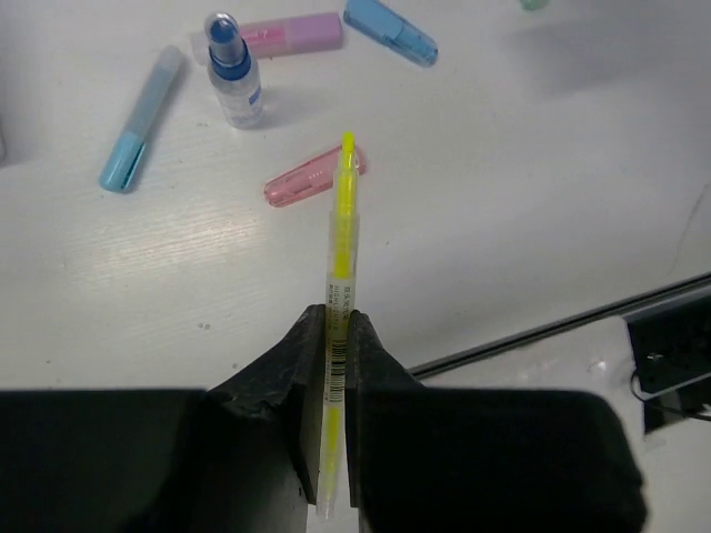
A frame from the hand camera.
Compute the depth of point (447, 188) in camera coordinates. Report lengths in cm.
Maybe 38 cm.
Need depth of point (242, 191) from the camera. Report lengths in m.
0.35 m from the camera.
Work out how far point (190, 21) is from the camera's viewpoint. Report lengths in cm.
34 cm.
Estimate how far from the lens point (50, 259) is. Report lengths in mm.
It's roughly 328 mm from the lens.
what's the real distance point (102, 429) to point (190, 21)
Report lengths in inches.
Straight line: 15 in.
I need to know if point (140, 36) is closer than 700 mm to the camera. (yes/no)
yes
